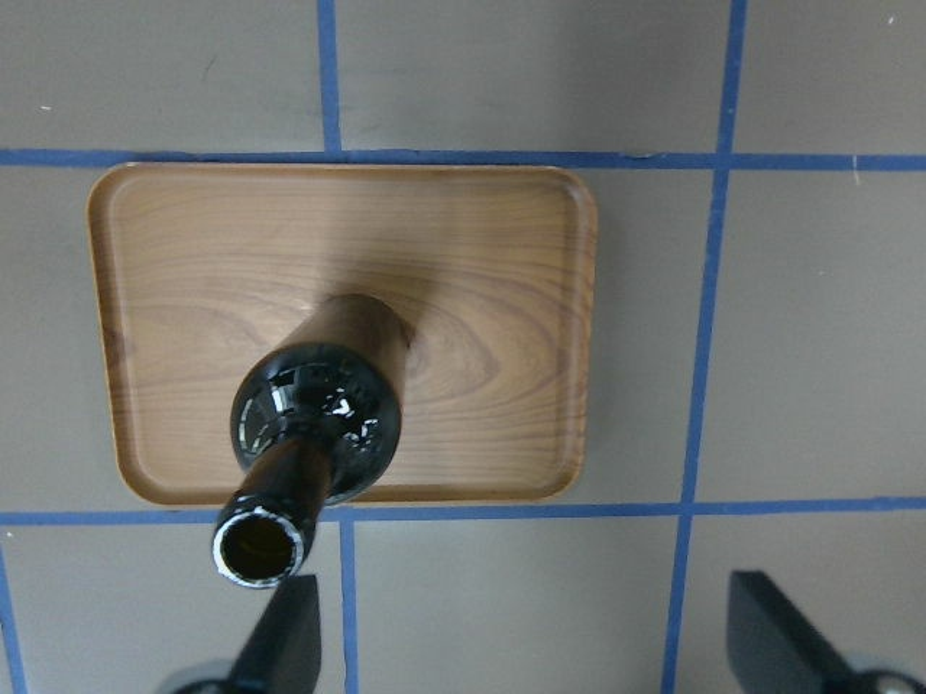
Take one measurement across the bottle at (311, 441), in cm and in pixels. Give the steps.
Physical size ≈ 7.0 cm
Edge pixels: (230, 430), (393, 453)
Size in pixels = √((393 − 230)² + (453 − 430)²) = 165 px
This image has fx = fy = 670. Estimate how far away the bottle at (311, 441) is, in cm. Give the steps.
Depth = focal length × physical size / size in pixels = 670 × 7.0 / 165 = 28.4 cm
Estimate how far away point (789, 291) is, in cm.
44.6
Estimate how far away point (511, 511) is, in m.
0.476
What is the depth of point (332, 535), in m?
0.474
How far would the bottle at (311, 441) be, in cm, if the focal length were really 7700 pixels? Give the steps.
Depth = focal length × physical size / size in pixels = 7700 × 7.0 / 165 = 326.7 cm
